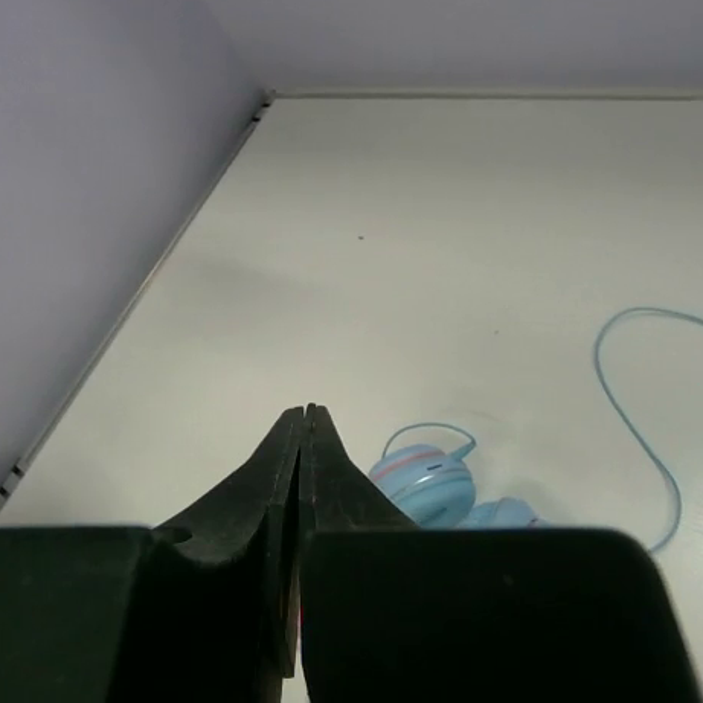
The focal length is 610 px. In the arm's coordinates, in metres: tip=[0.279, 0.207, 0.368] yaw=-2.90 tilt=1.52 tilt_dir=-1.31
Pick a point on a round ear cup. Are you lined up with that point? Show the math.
Round ear cup: pixel (427, 482)
Spot straight below the gripper: (557, 646)
Offset right in the image ~ -0.051 m
Offset up in the image ~ 0.095 m
Image right, in the arm's axes = (cos(yaw), sin(yaw)) = (cos(-2.90), sin(-2.90)) = (-0.971, -0.239)
Image up, in the arm's axes = (-sin(yaw), cos(yaw)) = (0.239, -0.971)
Move = offset right * image right + offset up * image up = -0.051 * (-0.971, -0.239) + 0.095 * (0.239, -0.971) = (0.072, -0.080) m
Target = tip + move = (0.279, 0.207) + (0.072, -0.080) = (0.351, 0.127) m
Length of the move = sqrt(0.072**2 + (-0.080)**2) = 0.108 m
Lined up (within 0.02 m)? 0.108 >= 0.02, so no
